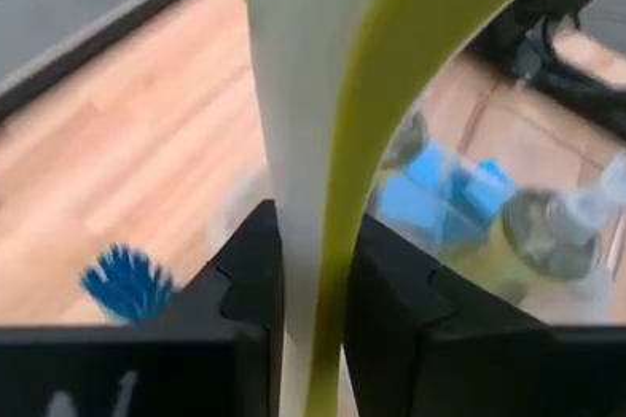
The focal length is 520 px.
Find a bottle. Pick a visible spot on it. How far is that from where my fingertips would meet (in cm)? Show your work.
Where the fingertips would meet: at (311, 229), depth ≈ 11.0 cm
Bottle: at (540, 252), depth ≈ 30.4 cm
Ahead = object depth - fingertip depth = 30.4 - 11.0 = 19.4 cm
Right of the fingertips ≈ 15.4 cm
Down from the fingertips ≈ 4.8 cm
Total distance = sqrt(ahead^2 + right^2 + down^2) = sqrt(19.4^2 + 15.4^2 + 4.8^2) = 25.2 cm
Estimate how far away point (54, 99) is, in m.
0.53
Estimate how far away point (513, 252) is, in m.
0.31
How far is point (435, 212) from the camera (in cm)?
52.8
